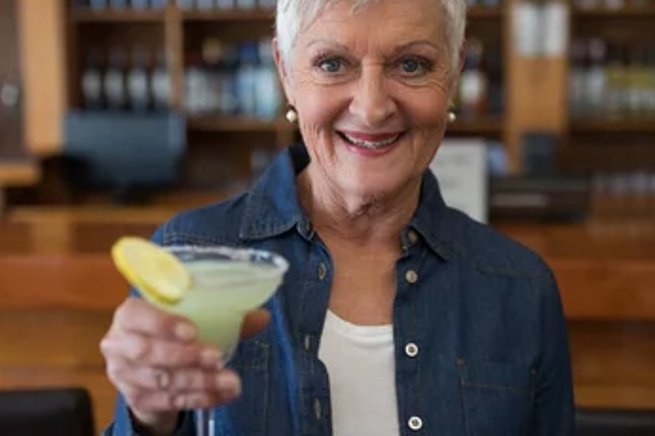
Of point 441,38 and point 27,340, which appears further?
point 27,340

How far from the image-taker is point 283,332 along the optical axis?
1223 mm

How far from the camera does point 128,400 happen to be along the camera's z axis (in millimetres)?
1037

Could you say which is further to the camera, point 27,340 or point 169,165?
point 169,165

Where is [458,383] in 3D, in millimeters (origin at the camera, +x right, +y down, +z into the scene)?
(159, 201, 1225)

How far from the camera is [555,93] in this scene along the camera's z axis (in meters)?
5.12

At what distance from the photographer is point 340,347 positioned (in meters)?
1.23

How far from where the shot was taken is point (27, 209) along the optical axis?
449 cm

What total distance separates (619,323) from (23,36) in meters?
4.27

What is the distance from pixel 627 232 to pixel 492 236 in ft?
3.85

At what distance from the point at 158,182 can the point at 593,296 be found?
3017 mm

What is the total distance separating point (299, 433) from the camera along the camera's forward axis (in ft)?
3.93

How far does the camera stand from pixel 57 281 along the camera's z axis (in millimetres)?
2053

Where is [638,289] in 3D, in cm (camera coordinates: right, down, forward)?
(61, 14, 197)

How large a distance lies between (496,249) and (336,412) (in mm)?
304

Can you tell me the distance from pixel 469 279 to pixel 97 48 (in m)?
4.80

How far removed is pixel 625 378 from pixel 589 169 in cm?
351

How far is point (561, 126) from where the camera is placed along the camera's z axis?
5154 mm

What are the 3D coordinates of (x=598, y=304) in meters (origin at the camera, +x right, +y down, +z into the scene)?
(0.53, 0.17, 1.98)

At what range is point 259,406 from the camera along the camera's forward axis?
1.21 meters

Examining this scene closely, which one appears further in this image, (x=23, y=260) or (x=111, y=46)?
(x=111, y=46)

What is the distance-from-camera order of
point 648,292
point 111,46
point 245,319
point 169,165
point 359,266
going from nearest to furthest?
point 245,319
point 359,266
point 648,292
point 169,165
point 111,46

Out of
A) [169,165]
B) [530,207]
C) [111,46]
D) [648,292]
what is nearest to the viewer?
[648,292]
